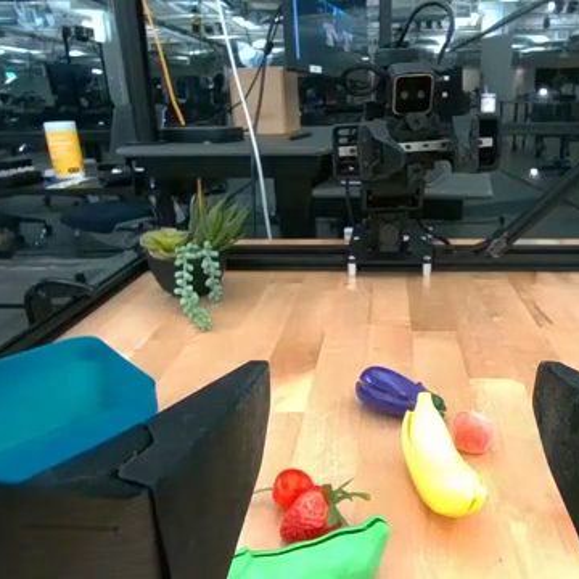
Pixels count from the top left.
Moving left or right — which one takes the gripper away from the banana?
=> Left
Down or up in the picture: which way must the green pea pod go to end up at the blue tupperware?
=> Up
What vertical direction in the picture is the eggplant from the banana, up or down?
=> Up
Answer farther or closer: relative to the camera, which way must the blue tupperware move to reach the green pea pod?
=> Closer
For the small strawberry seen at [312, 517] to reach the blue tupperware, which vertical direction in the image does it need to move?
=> Up
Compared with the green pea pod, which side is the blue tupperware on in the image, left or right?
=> Left
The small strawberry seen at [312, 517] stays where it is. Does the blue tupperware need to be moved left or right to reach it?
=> Right
